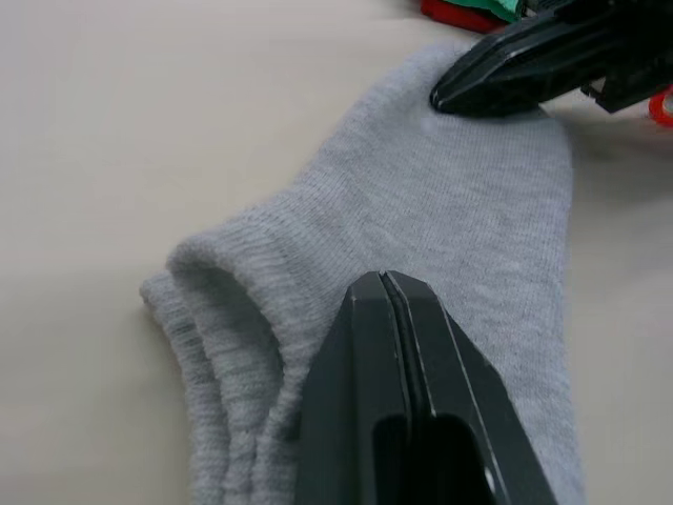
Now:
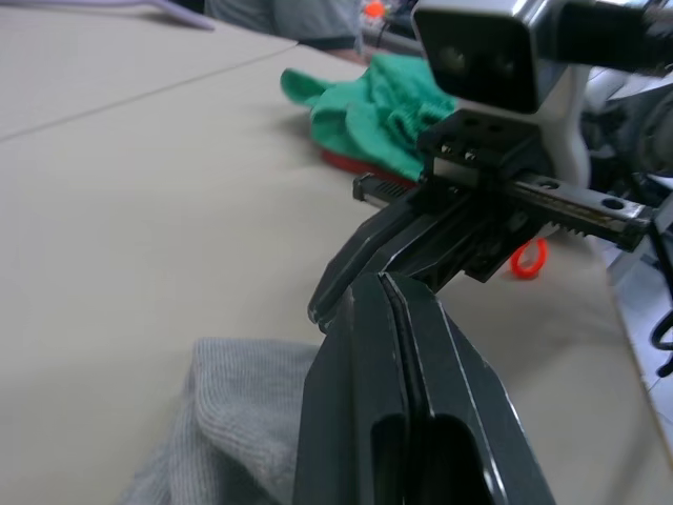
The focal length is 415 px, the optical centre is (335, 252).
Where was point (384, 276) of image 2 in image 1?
on the gripper
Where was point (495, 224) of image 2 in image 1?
moved
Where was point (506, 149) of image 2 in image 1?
out of view
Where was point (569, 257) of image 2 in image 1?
out of view
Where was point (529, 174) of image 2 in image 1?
out of view
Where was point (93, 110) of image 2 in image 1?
out of view
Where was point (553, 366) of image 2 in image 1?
out of view
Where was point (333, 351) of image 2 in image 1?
on the gripper
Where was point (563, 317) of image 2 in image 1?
out of view
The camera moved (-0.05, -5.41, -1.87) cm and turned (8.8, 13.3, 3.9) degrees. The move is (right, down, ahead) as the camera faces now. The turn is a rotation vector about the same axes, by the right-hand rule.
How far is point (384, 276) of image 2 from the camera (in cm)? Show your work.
In image 1: it moves with the camera, so can't triangulate
Depth by eye ≈ 9.0 cm
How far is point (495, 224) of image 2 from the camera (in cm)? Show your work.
In image 1: it moved, so can't triangulate
Depth by eye ≈ 15.0 cm
